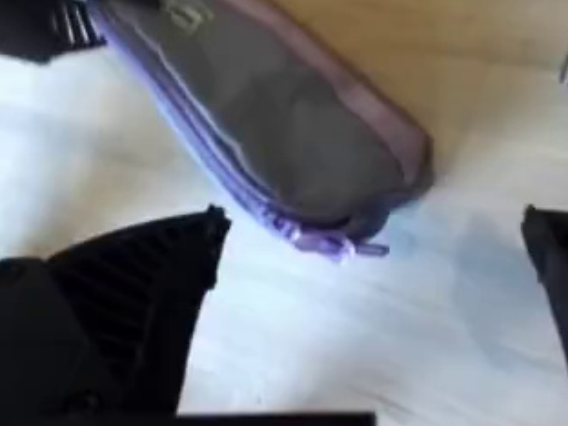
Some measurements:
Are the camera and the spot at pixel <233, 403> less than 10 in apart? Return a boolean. False
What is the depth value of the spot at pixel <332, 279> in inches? 15.6 in, roughly.
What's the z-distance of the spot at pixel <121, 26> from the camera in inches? Somewhere near 14.0 in.
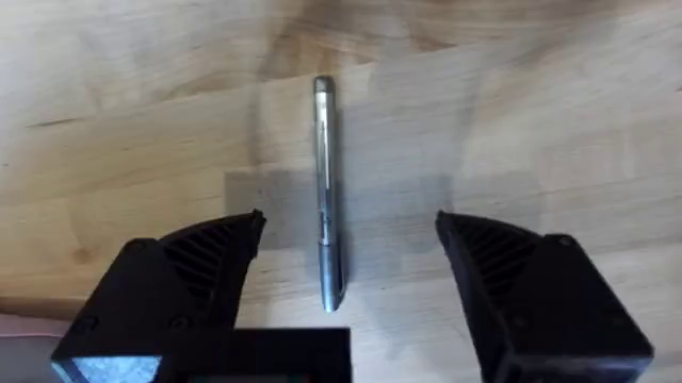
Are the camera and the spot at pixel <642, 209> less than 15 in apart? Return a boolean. True
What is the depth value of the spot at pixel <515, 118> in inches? 8.7 in, roughly.
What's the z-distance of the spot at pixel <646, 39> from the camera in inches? Somewhere near 8.2 in.
